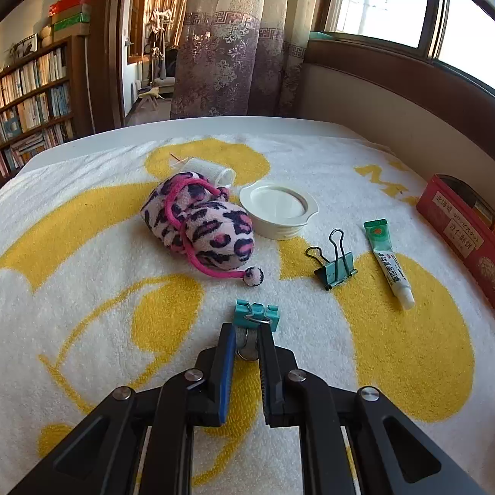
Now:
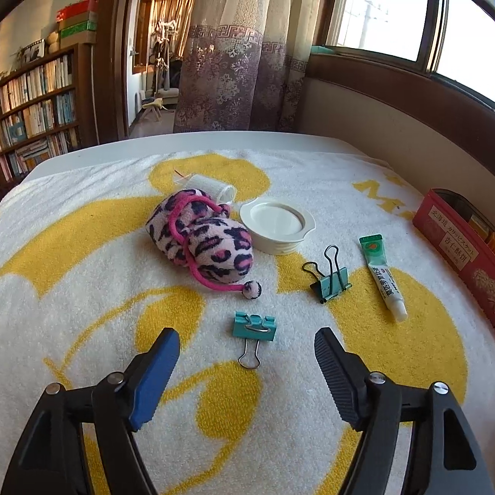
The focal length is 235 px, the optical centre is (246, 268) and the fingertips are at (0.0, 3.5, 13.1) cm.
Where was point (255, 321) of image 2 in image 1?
[257, 310]
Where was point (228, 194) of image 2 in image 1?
[227, 177]
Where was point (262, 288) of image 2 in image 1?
[264, 274]
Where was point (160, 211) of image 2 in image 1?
[155, 196]
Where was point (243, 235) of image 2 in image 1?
[243, 219]
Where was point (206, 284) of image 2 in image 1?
[204, 271]
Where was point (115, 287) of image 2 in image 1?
[110, 277]
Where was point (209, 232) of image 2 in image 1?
[207, 216]
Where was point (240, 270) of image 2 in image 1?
[241, 256]
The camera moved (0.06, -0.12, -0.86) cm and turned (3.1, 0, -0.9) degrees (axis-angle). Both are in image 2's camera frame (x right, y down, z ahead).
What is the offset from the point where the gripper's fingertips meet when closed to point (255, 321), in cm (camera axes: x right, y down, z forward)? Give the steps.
In image 1: (257, 310)
Lens distortion: small
With the camera's turn undone = (257, 310) rotated by (-3.1, 0, 0.9) degrees = (256, 323)
Shift in y = 323 - 321 = 2 px, too small to triangulate
Estimated depth: about 13.5 cm
Right of the camera = (x - centre x) * depth / focal length = (255 - 246) * 13.5 / 235 = 0.5 cm
Down from the camera = (y - centre y) * depth / focal length = (321 - 268) * 13.5 / 235 = 3.0 cm
Offset = (right, down, depth) - fingertips = (0.5, 3.0, 13.5) - (0.0, 3.5, 13.1) = (0.5, -0.5, 0.4) cm
Between the fingers? maybe
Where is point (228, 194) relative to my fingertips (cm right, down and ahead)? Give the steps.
In image 1: (227, 177)
Lens distortion: small
With the camera's turn undone = (227, 177) rotated by (-3.1, 0, 0.9) degrees = (229, 191)
Shift in y = 191 - 194 = -3 px, too small to triangulate
Estimated depth: about 20.0 cm
Right of the camera: about -1.6 cm
Down from the camera: about -6.6 cm
Offset = (right, down, depth) - fingertips = (-1.6, -6.6, 20.0) - (0.0, 3.5, 13.1) = (-1.6, -10.1, 6.9) cm
Between the fingers? no
